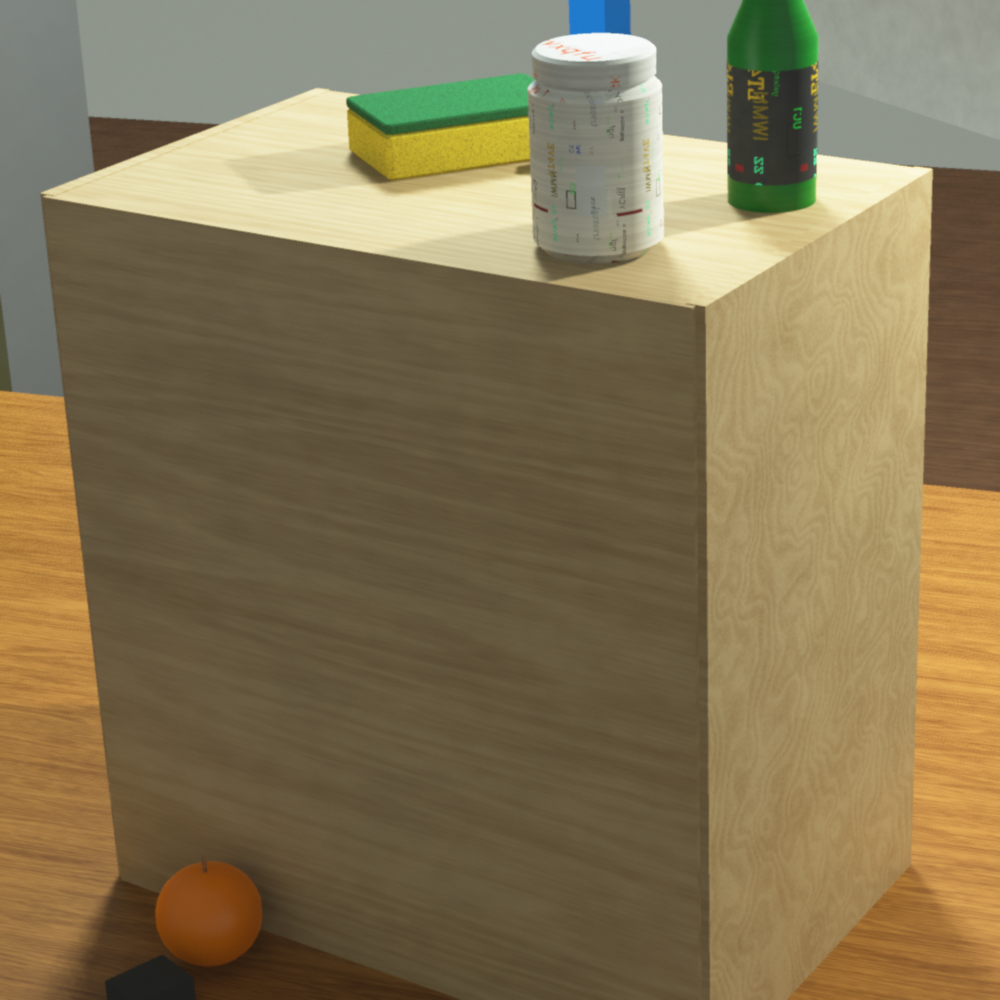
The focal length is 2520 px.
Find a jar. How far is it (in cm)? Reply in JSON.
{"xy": [596, 148], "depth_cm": 123.0}
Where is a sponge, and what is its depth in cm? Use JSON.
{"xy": [442, 127], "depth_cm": 140.6}
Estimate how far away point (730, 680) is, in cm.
129.4
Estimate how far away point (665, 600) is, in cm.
126.4
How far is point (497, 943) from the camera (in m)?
1.417
